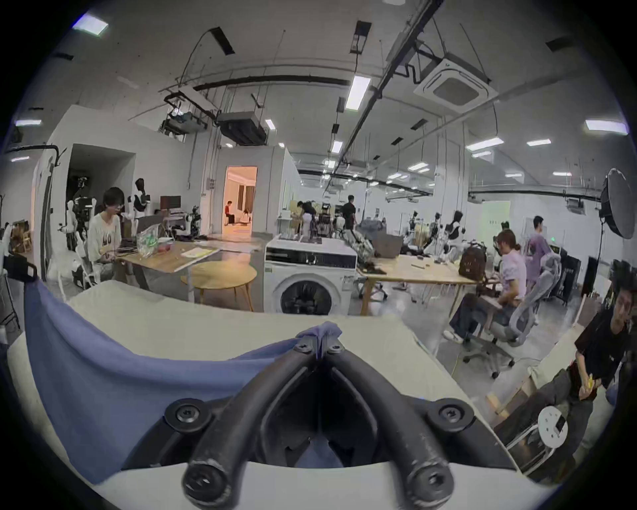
> How far apart, point to point, are point (178,184) and point (382,166)? I need it in meters.
about 8.06 m
> Need to know how much deeper point (178,184) is than point (435,327). I need it in meters.
about 2.53 m
> Looking at this photo, is point (168,212) or point (459,317) farther from where the picture was taken?
point (168,212)
> How do point (382,166) and point (256,211) compare, which is closer to the camera?
point (256,211)
> depth of point (416,180)
I need it in meters.
about 7.29 m
